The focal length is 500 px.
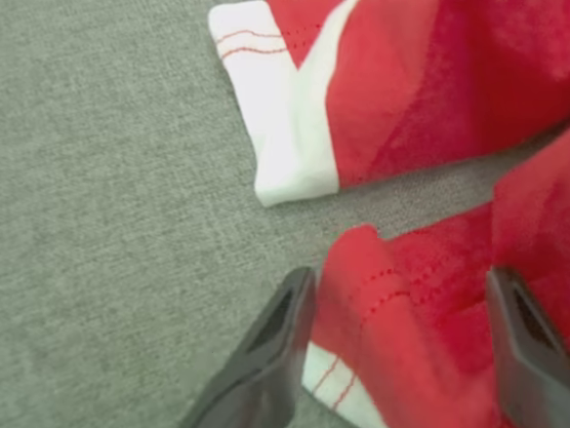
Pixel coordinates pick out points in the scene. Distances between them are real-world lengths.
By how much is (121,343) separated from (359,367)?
4.8 cm

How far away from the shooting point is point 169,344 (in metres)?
0.11

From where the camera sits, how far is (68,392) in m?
0.10

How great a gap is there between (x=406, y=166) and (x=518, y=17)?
40 mm

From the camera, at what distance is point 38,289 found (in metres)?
0.12

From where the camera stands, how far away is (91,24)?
0.515 ft

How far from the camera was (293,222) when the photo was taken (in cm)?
11.9

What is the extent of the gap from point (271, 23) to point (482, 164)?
69 mm

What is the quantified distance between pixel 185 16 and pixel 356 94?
0.232 feet

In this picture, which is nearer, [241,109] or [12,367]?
[12,367]

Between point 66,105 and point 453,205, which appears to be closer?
point 453,205

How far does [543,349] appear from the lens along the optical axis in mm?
73

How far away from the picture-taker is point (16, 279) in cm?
11.6

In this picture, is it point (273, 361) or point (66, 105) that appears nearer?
point (273, 361)

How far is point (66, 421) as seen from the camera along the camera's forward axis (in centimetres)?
10.2

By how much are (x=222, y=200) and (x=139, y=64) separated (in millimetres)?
51

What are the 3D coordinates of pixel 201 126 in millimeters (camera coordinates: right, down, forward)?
(-21, -22, 134)

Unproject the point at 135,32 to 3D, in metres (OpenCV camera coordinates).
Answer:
(-0.041, -0.051, 0.154)

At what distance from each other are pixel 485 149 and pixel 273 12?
6.9 centimetres

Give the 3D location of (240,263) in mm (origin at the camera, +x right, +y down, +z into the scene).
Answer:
(-10, 11, 115)

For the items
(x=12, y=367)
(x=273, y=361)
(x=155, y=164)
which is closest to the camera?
(x=273, y=361)

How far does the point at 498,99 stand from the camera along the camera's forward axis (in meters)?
0.11

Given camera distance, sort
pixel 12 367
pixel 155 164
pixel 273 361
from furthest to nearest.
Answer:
pixel 155 164, pixel 12 367, pixel 273 361
